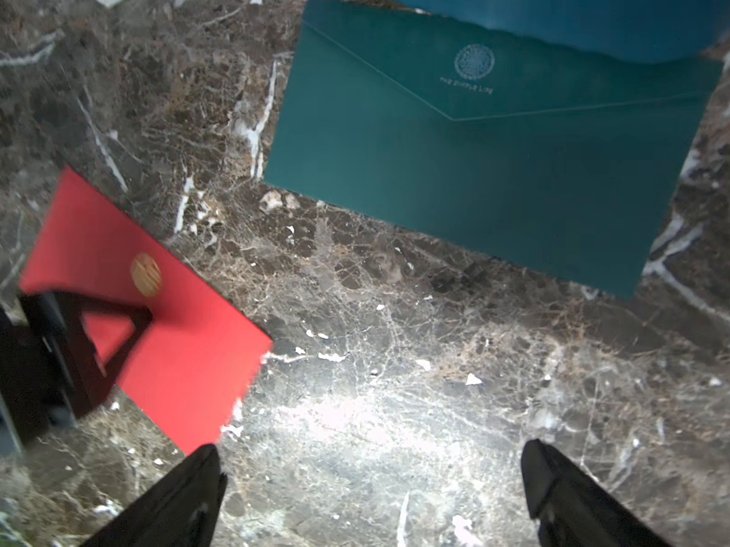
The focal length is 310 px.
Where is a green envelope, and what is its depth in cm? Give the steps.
Location: (506, 165)
Opposite edges: (287, 86), (677, 179)
Size in the image = √((677 − 287)² + (179 − 86)²) = 401 px
Actual size ≈ 22.0 cm
Distance = focal length × actual size / size in the image = 310 × 22.0 / 401 = 17.0 cm
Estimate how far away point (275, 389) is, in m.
0.21
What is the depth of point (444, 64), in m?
0.17
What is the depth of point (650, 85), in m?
0.15
